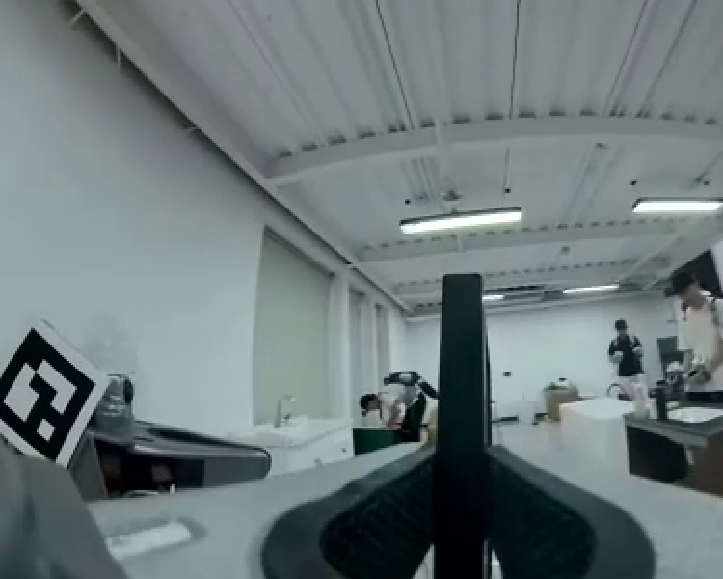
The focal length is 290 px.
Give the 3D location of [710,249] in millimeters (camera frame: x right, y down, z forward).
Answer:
(5443, -729, 2473)

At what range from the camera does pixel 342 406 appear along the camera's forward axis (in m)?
3.661

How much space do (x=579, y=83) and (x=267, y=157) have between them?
2486mm

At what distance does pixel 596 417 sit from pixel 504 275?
3.168m

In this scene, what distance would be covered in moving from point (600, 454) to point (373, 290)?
4088 mm

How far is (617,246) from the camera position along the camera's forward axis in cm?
342.0

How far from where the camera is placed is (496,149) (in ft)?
7.008

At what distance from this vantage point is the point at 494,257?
4238mm

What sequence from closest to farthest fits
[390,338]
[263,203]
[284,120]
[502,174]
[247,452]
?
[247,452] < [284,120] < [502,174] < [263,203] < [390,338]

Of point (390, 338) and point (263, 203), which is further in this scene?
point (390, 338)

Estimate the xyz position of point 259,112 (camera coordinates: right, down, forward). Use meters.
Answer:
(-0.809, -1.263, 2.036)

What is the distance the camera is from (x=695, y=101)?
3.346ft

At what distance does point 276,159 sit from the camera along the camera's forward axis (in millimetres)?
2519

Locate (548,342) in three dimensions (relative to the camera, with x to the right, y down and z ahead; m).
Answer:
(3.551, 1.053, 4.769)

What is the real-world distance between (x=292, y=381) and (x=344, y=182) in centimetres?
202.9

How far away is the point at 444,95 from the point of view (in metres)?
1.736

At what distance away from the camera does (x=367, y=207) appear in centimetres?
321.3

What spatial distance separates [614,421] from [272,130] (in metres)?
3.917

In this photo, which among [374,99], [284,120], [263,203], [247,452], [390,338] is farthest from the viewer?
[390,338]

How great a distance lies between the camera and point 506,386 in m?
4.918

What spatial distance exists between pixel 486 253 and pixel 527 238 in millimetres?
824

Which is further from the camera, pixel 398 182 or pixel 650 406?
pixel 398 182

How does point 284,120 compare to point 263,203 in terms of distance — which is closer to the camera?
point 284,120
